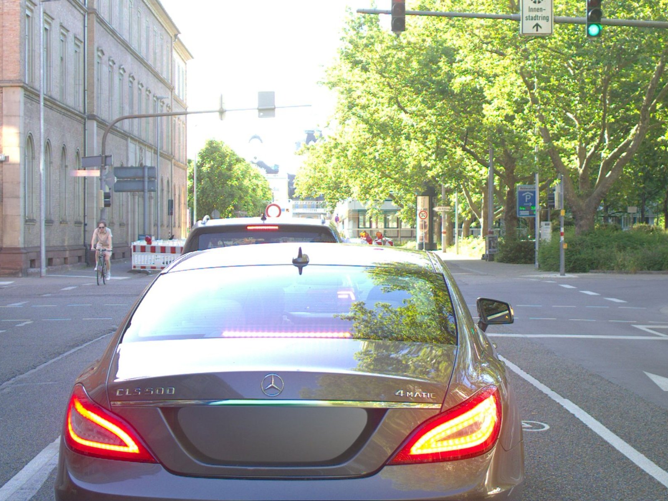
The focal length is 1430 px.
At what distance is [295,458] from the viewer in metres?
5.03

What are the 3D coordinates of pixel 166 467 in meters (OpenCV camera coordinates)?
(-0.59, 0.76, 5.05)

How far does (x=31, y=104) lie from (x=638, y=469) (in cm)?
3726

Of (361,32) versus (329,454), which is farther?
(361,32)

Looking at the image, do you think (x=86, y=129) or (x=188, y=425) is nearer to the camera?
(x=188, y=425)

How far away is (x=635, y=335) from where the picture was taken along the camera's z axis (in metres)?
21.4

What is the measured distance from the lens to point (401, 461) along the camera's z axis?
4981mm

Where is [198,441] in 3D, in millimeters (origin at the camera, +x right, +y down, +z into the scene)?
(-480, 670, 5064)

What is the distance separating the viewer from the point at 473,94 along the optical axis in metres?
66.2

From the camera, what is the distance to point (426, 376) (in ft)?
16.8

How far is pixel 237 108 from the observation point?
47.9m

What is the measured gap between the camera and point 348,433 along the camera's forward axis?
199 inches

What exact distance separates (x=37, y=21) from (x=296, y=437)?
136 ft

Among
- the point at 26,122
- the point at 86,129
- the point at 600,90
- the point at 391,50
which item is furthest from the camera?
the point at 391,50

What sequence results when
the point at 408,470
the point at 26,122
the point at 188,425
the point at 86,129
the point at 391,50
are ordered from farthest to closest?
the point at 391,50 → the point at 86,129 → the point at 26,122 → the point at 188,425 → the point at 408,470

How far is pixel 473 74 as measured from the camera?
55.9 metres

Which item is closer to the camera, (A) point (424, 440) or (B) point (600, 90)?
(A) point (424, 440)

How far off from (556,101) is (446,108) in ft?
39.8

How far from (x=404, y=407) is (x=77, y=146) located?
48.6m

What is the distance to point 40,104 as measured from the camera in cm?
4544

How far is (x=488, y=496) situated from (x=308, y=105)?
141 feet

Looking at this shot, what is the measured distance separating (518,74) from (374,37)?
1729 centimetres

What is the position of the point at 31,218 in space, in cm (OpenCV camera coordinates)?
(-936, -98, 4428)
